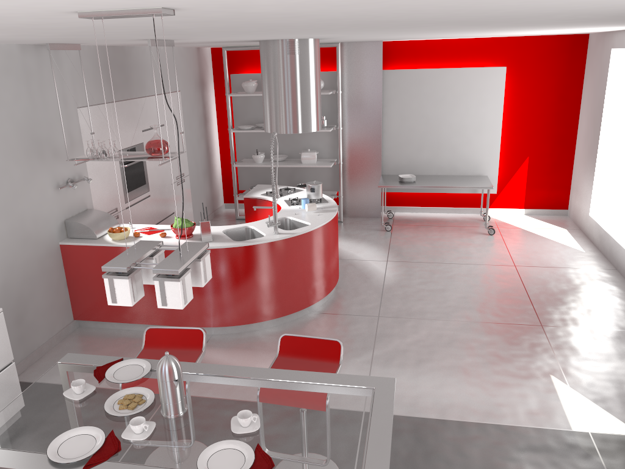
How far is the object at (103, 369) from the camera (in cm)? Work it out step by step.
Edges: (98, 382), (123, 358)
Physical size ≈ 17.1 cm
Size in pixels = √((123 - 98)² + (382 - 358)²) = 35 px
Focal length ≈ 540 px
Depth = focal length × physical size / size in pixels = 540 × 17.1 / 35 = 263.8 cm
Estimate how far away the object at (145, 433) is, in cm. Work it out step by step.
Edges: (121, 434), (154, 429)
Physical size ≈ 13.8 cm
Size in pixels = √((154 - 121)² + (434 - 429)²) = 33 px
Depth = focal length × physical size / size in pixels = 540 × 13.8 / 33 = 225.8 cm
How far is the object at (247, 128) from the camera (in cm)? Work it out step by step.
Edges: (237, 127), (254, 127)
Physical size ≈ 25.2 cm
Size in pixels = 254 - 237 = 17 px
Depth = focal length × physical size / size in pixels = 540 × 25.2 / 17 = 800.5 cm
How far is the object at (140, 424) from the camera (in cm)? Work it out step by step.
Edges: (133, 417), (141, 433)
Physical size ≈ 7.1 cm
Size in pixels = √((141 - 133)² + (433 - 417)²) = 18 px
Depth = focal length × physical size / size in pixels = 540 × 7.1 / 18 = 213.0 cm
